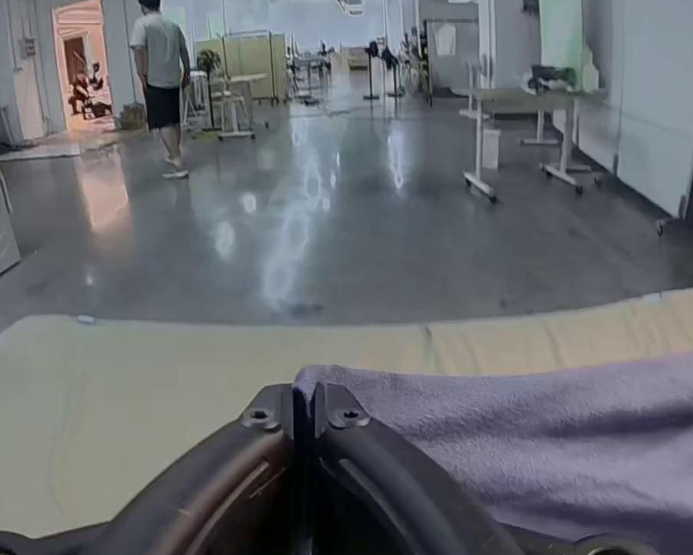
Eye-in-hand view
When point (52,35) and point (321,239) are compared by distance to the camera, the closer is point (321,239).
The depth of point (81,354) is 0.9 meters.
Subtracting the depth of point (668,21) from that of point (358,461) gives -1.9 meters.
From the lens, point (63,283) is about 2.0 meters away.
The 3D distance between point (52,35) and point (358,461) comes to 8.0 meters.
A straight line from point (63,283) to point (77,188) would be 2.1 meters long.
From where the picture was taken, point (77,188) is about 3.6 meters away.
